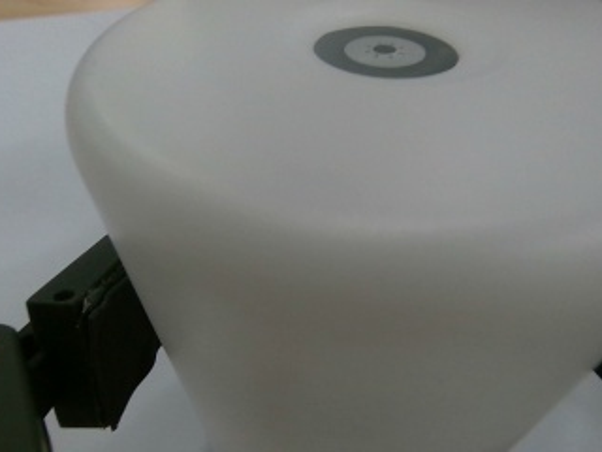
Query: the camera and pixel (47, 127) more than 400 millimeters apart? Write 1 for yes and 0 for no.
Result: 0
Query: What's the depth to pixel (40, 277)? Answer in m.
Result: ~0.170 meters
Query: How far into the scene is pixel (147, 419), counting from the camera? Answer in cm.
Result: ~14.1 centimeters
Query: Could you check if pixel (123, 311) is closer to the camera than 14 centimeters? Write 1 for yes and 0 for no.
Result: 1
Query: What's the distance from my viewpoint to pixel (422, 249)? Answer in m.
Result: ~0.044 meters
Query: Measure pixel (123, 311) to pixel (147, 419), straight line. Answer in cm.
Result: ~8.5 centimeters
